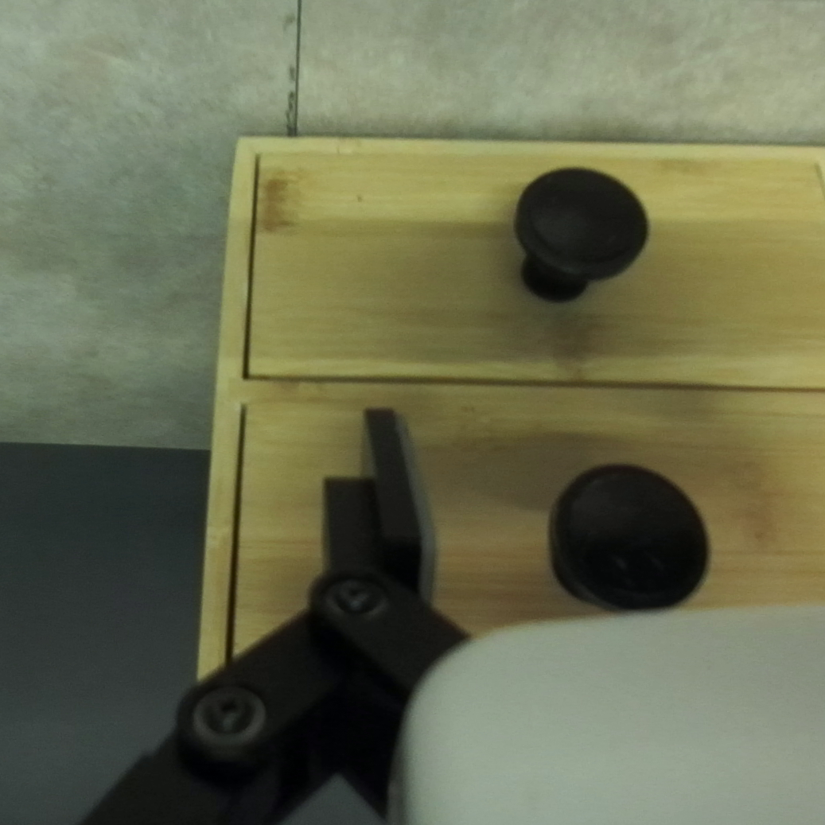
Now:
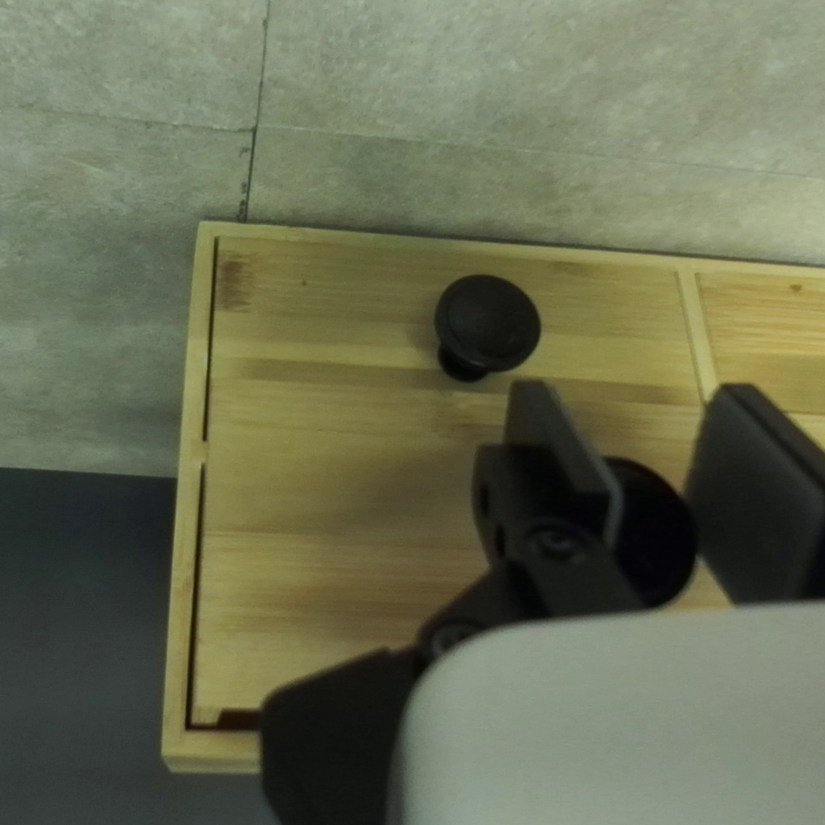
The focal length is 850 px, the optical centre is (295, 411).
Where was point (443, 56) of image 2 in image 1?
out of view
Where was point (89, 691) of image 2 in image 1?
[153, 680]
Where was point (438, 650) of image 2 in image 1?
on the gripper
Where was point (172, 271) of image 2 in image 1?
[217, 193]
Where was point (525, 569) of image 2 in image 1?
on the gripper
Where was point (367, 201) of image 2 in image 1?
[440, 83]
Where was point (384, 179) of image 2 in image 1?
[461, 50]
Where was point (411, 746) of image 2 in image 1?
on the gripper
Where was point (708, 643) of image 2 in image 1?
on the gripper
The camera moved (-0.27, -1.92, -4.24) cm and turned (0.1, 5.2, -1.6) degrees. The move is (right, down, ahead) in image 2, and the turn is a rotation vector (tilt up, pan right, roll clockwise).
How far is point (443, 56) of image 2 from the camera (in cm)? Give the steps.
Same point in image 1: out of view, so can't triangulate
Estimated depth ≈ 21.7 cm
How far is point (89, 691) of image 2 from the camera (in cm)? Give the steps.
Same point in image 1: (153, 680)
Lens distortion: small
Corrected for the turn = (153, 680) rotated by (-0.1, -5.2, 1.6) degrees = (64, 682)
Disparity in x = 64 - 89 = -25 px
Pixels from centre = 64 - 295 = -231 px
Depth = (focal length × move right - pixels from centre × move ahead) / disparity = (850 × (-0.27) - (-231) × (-4.24)) / (-25) = (-229.5 - 979.44) / (-25) = -1208.94 / (-25) = 48.4 cm
